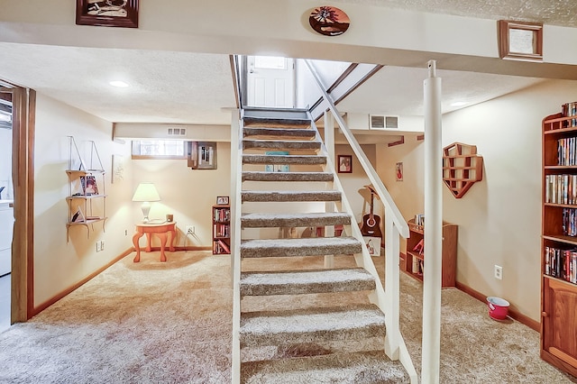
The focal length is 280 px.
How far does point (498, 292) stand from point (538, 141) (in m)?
1.49

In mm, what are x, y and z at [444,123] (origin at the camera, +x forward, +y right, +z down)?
(3408, 1902, -844)

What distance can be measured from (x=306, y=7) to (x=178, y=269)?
363cm

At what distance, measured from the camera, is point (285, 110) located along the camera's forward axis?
383 cm

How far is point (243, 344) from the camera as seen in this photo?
4.90ft

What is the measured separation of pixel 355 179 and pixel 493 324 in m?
3.19

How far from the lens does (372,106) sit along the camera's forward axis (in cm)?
313

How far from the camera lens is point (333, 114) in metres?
2.83

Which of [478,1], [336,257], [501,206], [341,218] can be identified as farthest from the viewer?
[336,257]

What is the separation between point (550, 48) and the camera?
1521mm

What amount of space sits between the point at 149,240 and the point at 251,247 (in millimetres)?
3506

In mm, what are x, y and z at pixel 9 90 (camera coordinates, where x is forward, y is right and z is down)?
(2467, -2470, -898)

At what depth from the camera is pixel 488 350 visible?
81.6 inches

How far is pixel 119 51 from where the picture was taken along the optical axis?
177cm

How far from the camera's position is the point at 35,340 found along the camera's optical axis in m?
2.20

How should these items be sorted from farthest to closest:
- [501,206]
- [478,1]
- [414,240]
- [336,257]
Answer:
[336,257], [414,240], [501,206], [478,1]

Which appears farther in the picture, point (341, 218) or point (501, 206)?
point (501, 206)

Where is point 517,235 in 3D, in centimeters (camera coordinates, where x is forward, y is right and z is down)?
(254, 209, 40)

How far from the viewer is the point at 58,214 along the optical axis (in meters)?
2.93

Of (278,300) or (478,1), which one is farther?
(278,300)

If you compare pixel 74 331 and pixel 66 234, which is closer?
pixel 74 331

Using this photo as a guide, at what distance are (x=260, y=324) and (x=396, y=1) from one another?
5.97ft

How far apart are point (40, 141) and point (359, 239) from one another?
308 centimetres
